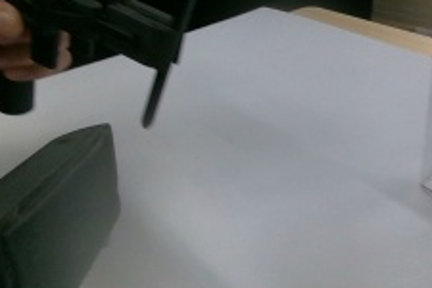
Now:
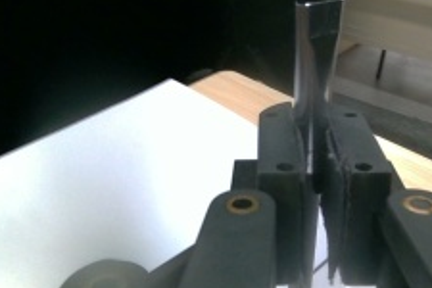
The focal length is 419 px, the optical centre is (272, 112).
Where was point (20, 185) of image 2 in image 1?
hidden
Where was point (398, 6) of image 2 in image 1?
out of view
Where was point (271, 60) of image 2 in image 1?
hidden
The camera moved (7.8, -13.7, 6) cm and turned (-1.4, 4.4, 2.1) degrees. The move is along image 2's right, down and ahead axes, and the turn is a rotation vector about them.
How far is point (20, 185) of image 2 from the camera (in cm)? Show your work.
Match in image 1: hidden, so can't triangulate
Depth ≈ 44.9 cm
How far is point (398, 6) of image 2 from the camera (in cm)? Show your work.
Match in image 1: out of view, so can't triangulate
Depth ≈ 149.8 cm
